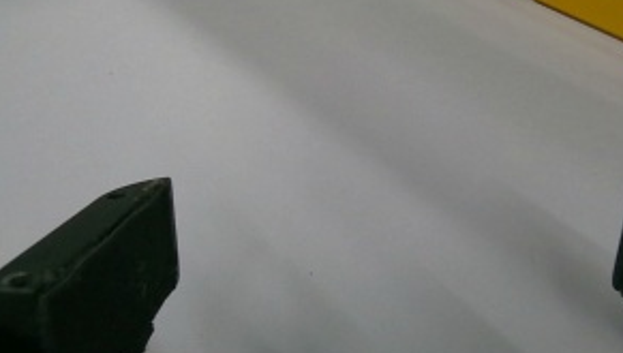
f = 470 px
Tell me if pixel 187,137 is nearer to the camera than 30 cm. Yes.
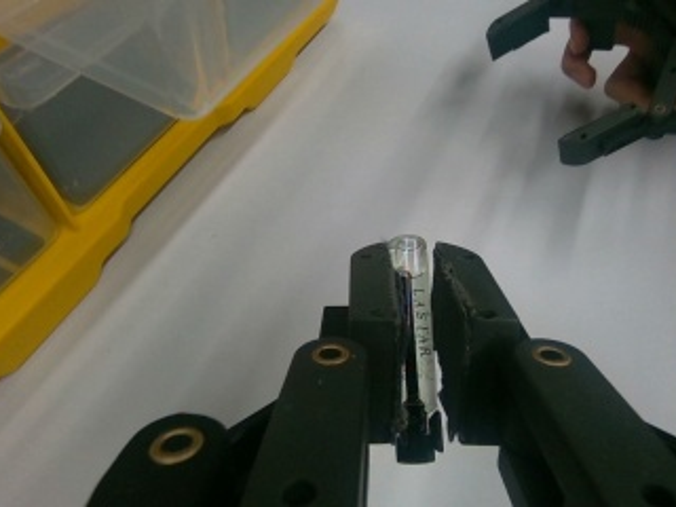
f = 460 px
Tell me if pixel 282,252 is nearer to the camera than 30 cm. Yes.
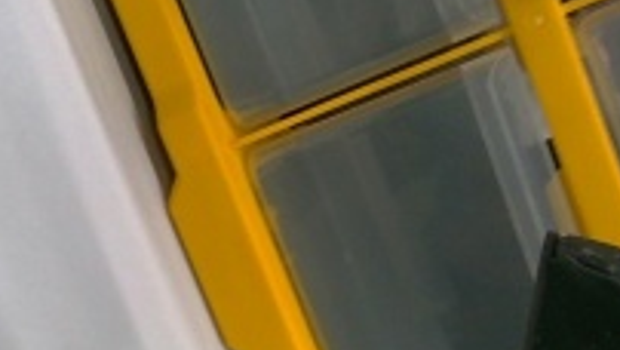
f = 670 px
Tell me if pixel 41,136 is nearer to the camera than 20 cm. Yes.
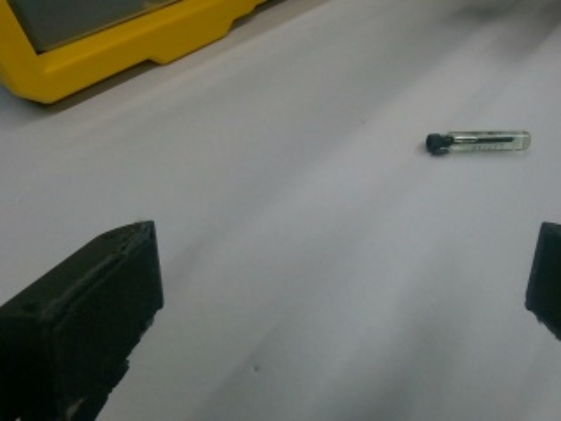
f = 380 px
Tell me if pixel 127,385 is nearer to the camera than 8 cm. No.
